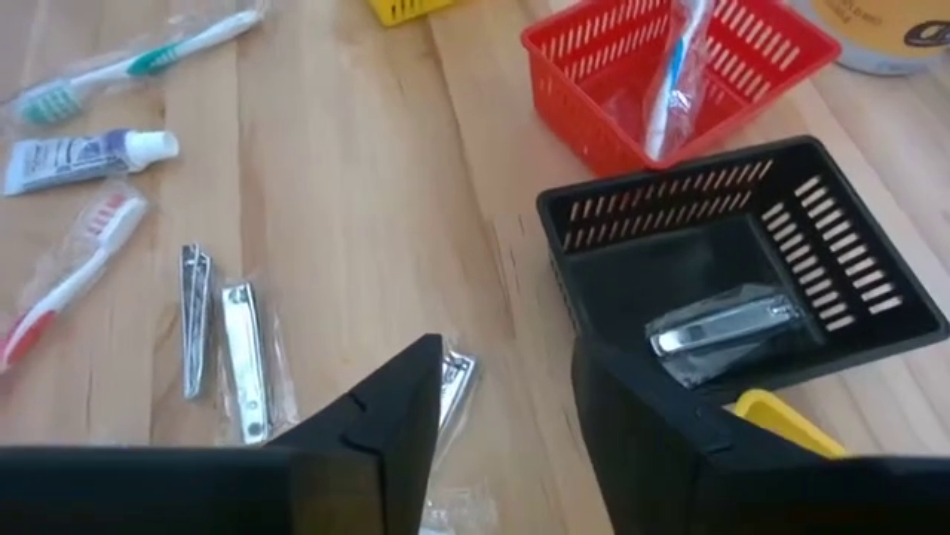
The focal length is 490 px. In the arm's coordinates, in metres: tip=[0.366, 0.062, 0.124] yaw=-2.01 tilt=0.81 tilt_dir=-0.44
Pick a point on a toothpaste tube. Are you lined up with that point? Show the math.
Toothpaste tube: pixel (67, 161)
Going straight down, the gripper lands at: (491, 432)
Offset right in the picture ≈ -0.246 m
Offset up in the picture ≈ 0.146 m
Picture right, in the arm's axes = (cos(yaw), sin(yaw)) = (cos(-2.01), sin(-2.01)) = (-0.425, -0.905)
Picture up, in the arm's axes = (-sin(yaw), cos(yaw)) = (0.905, -0.425)
Move = offset right × picture right + offset up × picture up = -0.246 × (-0.425, -0.905) + 0.146 × (0.905, -0.425) = (0.237, 0.161) m
Goal = tip + move = (0.366, 0.062) + (0.237, 0.161) = (0.603, 0.223) m
Length of the move = √(0.237² + 0.161²) = 0.287 m
Lined up (within 0.02 m)? 0.287 ≥ 0.02, so no
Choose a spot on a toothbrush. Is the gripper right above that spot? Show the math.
Toothbrush: pixel (113, 220)
Going straight down, the gripper lands at: (491, 432)
Offset right in the picture ≈ -0.207 m
Offset up in the picture ≈ 0.107 m
Picture right, in the arm's axes = (cos(yaw), sin(yaw)) = (cos(-2.01), sin(-2.01)) = (-0.425, -0.905)
Picture up, in the arm's axes = (-sin(yaw), cos(yaw)) = (0.905, -0.425)
Move = offset right × picture right + offset up × picture up = -0.207 × (-0.425, -0.905) + 0.107 × (0.905, -0.425) = (0.185, 0.142) m
Goal = tip + move = (0.366, 0.062) + (0.185, 0.142) = (0.551, 0.204) m
Length of the move = √(0.185² + 0.142²) = 0.233 m
Lined up (within 0.02 m)? 0.233 ≥ 0.02, so no
